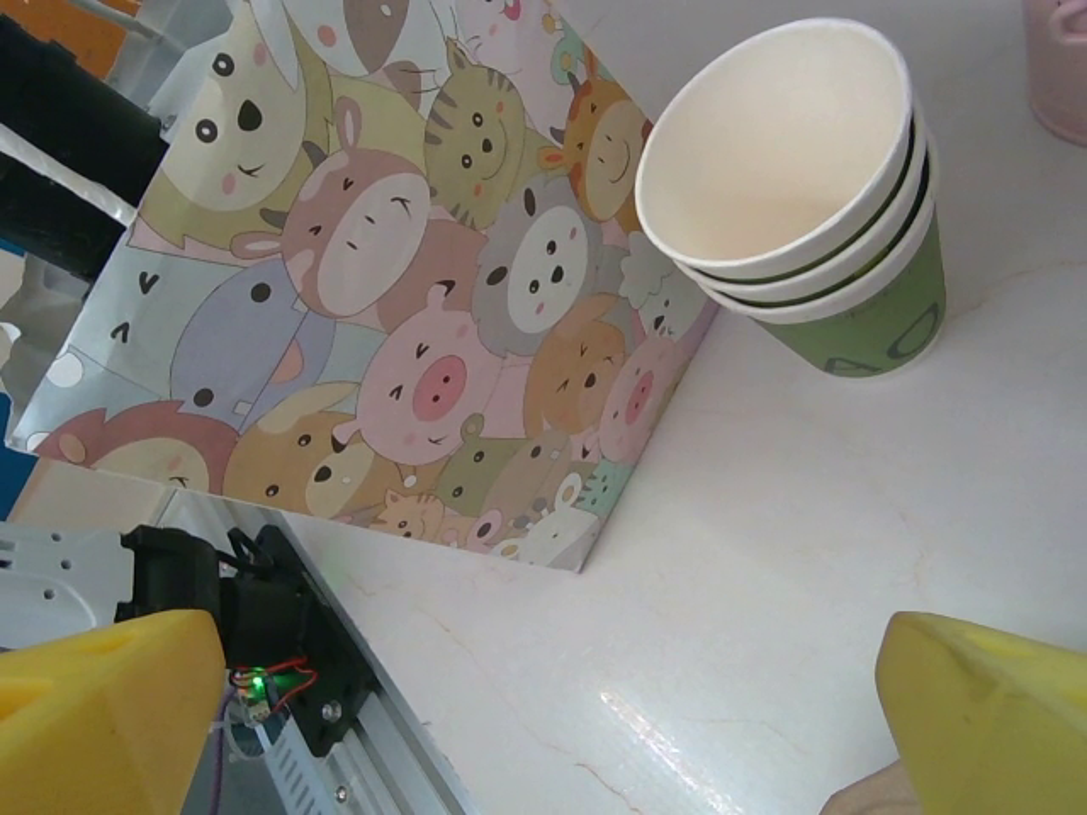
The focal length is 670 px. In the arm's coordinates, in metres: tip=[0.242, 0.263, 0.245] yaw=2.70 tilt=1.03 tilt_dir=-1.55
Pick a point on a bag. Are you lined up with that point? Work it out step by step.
Bag: at (425, 306)
Going straight down, the gripper lands at: (895, 678)
Error right in the picture ≈ -0.093 m
Error up in the picture ≈ 0.117 m
Picture right, in the arm's axes = (cos(yaw), sin(yaw)) = (cos(2.70), sin(2.70)) = (-0.904, 0.427)
Picture up, in the arm's axes = (-sin(yaw), cos(yaw)) = (-0.427, -0.904)
Move = error right × picture right + error up × picture up = -0.093 × (-0.904, 0.427) + 0.117 × (-0.427, -0.904) = (0.034, -0.145) m
New position = tip + move = (0.242, 0.263) + (0.034, -0.145) = (0.276, 0.118) m
Length of the move = √(0.034² + (-0.145)²) = 0.149 m
Lined up (within 0.02 m)? 0.149 ≥ 0.02, so no
